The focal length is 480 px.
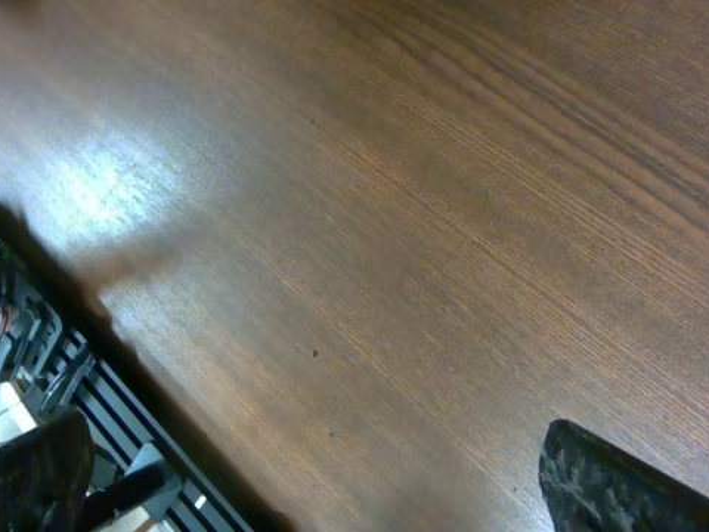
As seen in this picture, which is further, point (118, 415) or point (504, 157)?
point (118, 415)

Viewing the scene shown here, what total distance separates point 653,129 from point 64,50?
479 millimetres

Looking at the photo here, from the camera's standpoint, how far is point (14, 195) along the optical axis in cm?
45.8

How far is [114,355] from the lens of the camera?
0.413 meters

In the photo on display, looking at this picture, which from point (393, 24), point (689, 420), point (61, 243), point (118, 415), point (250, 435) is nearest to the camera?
point (689, 420)

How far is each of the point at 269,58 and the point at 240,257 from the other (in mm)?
150

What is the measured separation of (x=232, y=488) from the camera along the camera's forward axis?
14.58 inches

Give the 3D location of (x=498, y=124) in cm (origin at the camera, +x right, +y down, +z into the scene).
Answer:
(8.7, -8.6, 29.6)

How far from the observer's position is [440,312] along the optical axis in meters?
0.310

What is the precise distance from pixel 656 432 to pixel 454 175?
0.182 meters

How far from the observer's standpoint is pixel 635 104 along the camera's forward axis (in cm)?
27.1

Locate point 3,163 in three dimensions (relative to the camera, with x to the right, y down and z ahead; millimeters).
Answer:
(-359, -105, 462)

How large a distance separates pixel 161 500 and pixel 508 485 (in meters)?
0.258

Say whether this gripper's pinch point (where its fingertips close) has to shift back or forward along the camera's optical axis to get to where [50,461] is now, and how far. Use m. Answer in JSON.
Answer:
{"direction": "back", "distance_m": 0.018}

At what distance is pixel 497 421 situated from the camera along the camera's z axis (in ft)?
0.980

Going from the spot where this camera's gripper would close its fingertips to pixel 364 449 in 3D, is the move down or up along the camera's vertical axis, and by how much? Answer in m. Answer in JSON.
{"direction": "down", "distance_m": 0.091}

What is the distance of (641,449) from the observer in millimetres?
273

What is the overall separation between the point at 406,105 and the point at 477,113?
46 millimetres

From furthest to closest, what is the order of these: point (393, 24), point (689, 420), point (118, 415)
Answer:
1. point (118, 415)
2. point (393, 24)
3. point (689, 420)

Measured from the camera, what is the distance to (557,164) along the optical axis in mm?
285

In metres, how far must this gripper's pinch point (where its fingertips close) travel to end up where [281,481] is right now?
0.293

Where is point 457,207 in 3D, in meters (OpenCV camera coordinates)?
(0.064, -0.037, 0.305)

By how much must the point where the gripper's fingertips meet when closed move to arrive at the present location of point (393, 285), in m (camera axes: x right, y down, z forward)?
(0.032, -0.022, 0.226)

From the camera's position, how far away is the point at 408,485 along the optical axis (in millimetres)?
319

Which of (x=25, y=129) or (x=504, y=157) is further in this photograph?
(x=25, y=129)

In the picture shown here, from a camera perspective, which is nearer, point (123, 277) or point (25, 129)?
point (123, 277)

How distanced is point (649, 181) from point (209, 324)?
1.013 ft
